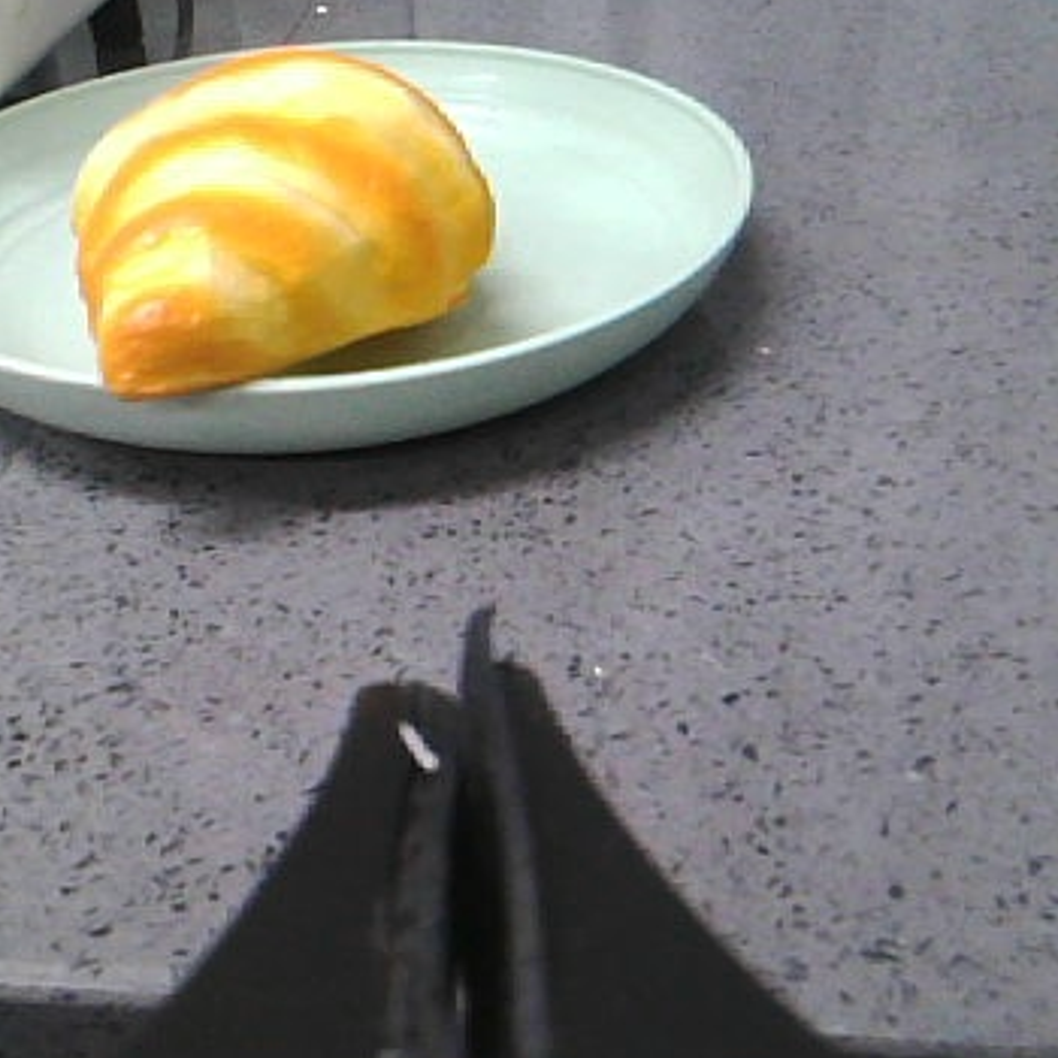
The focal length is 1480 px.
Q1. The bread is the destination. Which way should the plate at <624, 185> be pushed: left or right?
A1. left

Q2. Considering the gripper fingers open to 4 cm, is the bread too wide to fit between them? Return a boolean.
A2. True

